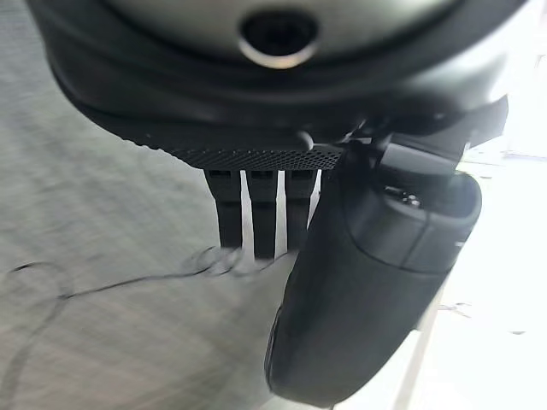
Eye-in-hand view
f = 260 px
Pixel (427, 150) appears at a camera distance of 5.4 cm.
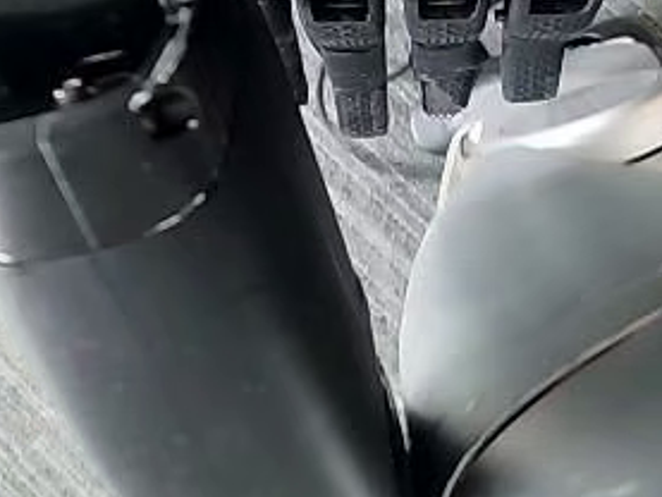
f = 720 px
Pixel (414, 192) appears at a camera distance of 60.6 cm.
